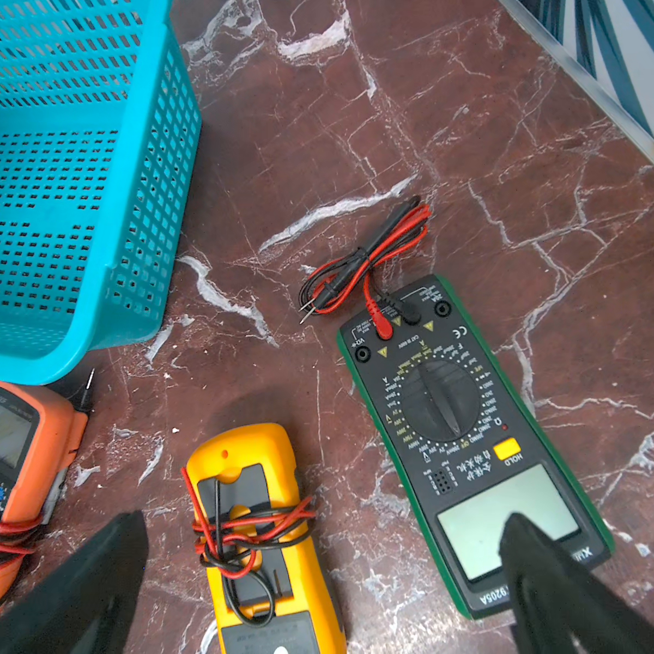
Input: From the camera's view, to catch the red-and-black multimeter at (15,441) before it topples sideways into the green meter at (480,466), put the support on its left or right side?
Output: right
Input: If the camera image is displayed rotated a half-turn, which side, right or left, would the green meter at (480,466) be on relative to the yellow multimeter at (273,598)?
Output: left
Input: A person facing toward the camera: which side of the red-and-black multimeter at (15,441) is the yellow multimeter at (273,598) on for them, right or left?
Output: left
